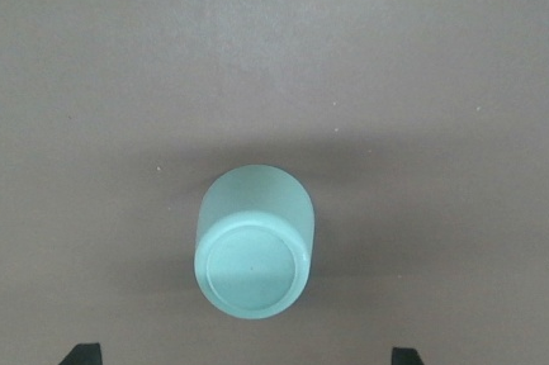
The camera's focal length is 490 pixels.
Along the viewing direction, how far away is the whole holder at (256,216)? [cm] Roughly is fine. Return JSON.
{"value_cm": 23}
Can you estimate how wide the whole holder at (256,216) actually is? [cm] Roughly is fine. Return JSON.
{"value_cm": 6}
